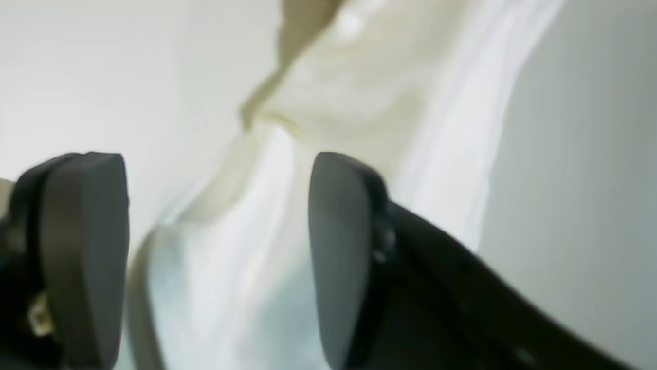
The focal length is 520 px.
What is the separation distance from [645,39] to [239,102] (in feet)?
1.42

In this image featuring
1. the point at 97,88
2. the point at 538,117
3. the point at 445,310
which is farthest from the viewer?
the point at 538,117

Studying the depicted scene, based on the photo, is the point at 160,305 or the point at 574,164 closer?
the point at 160,305

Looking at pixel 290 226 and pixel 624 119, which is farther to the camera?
pixel 624 119

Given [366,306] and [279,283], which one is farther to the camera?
[279,283]

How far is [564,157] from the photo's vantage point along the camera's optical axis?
39.8 cm

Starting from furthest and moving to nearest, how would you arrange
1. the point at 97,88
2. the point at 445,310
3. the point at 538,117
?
1. the point at 538,117
2. the point at 97,88
3. the point at 445,310

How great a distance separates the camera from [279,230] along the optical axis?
20.1 cm

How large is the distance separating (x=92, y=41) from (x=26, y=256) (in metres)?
0.10

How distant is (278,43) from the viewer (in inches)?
8.21

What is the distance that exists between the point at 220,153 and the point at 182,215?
29mm

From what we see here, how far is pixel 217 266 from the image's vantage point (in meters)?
0.18

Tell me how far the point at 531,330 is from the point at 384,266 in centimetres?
2.3

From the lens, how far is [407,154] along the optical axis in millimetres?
226

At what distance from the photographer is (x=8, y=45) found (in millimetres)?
136

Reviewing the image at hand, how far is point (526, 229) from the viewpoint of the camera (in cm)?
36.3

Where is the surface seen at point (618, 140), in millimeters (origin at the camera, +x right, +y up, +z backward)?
(230, 34, -465)

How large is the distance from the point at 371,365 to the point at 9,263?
2.42 inches

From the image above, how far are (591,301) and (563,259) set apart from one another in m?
0.06

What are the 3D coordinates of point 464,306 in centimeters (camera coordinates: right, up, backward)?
(1.7, -1.6, -6.9)

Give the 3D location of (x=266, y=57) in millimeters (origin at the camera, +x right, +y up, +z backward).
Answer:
(-25, 49, -204)

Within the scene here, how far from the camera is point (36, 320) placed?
7.7 cm

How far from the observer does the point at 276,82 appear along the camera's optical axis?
0.21 metres
